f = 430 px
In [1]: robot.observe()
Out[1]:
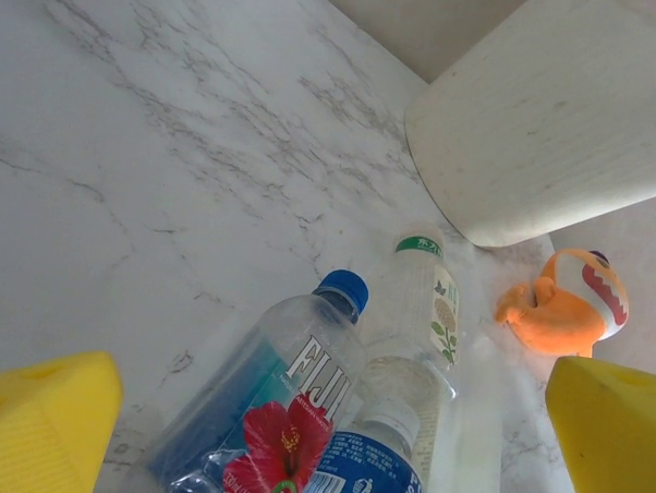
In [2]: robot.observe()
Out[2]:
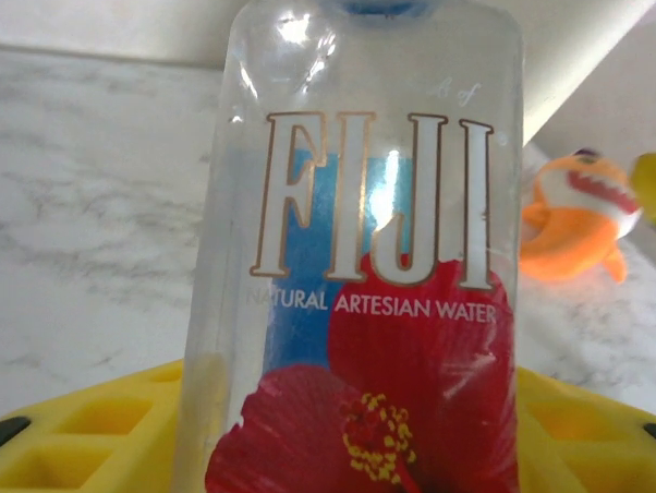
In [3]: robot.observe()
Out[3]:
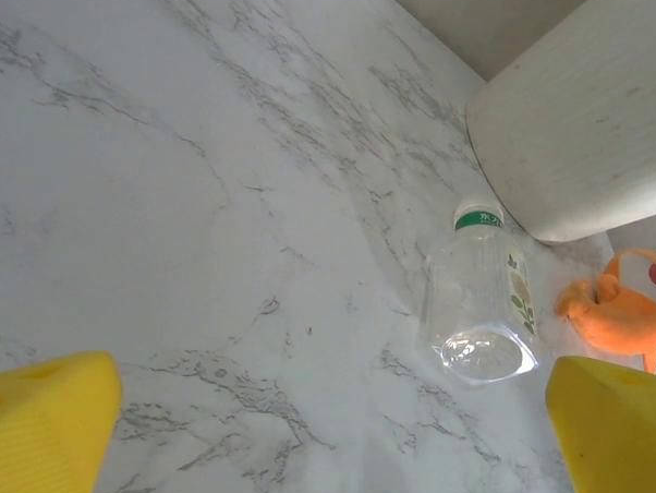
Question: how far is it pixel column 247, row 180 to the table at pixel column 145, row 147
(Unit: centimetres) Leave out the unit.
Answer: 5.8

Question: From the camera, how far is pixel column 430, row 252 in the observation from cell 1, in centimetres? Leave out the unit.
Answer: 31.3

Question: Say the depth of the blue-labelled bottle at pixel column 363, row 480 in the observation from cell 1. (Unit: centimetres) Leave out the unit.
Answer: 18.4

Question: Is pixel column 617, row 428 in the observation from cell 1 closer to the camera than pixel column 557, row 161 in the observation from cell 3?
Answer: yes

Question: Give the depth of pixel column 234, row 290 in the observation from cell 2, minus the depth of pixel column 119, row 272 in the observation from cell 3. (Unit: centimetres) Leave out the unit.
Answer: -11.8

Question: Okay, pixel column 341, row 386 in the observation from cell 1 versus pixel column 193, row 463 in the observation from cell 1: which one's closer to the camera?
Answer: pixel column 193, row 463 in the observation from cell 1

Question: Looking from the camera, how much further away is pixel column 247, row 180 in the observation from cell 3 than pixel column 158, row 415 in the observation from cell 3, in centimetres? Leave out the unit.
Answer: 7.9

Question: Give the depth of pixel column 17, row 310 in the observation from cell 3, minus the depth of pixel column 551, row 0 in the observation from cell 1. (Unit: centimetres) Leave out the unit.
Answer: -22.0

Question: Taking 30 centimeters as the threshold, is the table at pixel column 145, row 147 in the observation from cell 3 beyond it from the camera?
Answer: no

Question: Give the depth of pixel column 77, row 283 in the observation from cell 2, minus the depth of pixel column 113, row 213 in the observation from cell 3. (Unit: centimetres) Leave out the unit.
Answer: 9.9

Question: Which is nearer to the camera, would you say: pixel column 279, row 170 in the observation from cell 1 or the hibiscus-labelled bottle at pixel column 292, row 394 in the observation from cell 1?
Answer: hibiscus-labelled bottle at pixel column 292, row 394 in the observation from cell 1

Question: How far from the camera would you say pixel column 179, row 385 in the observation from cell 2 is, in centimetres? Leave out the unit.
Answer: 7.6

